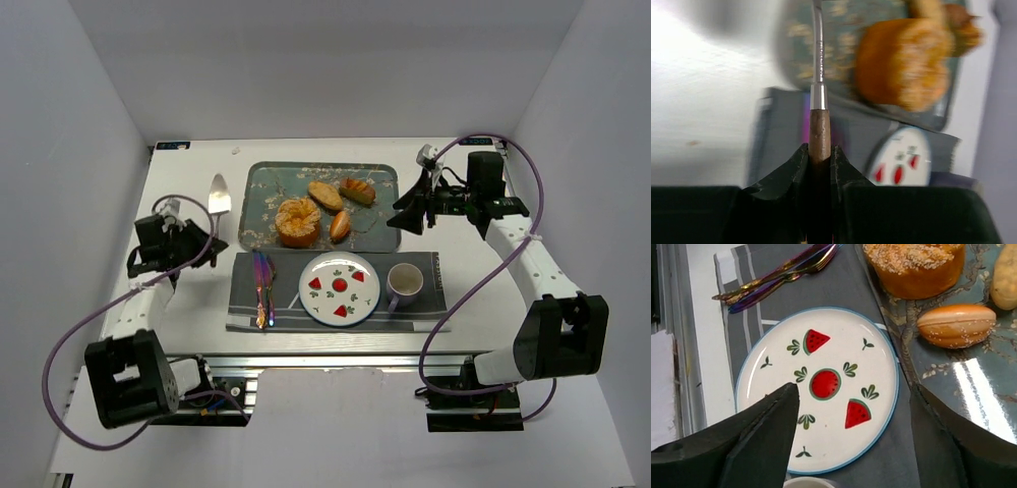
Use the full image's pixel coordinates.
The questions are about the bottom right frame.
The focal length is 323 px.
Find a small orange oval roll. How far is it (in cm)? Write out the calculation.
Pixel: (955, 324)
Endpoints: (918, 329), (995, 323)
Apparent span = sqrt((995 - 918)^2 + (329 - 323)^2) = 77 px
True span: about 8.1 cm
Depth = focal length * true span / apparent span = 323 * 8.1 / 77 = 34.0 cm
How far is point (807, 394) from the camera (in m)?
0.39
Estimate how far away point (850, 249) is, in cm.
47.1
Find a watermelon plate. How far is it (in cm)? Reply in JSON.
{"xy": [818, 388], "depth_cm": 39.3}
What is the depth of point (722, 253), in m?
0.53
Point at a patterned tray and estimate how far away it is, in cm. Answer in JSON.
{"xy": [999, 409], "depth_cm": 34.2}
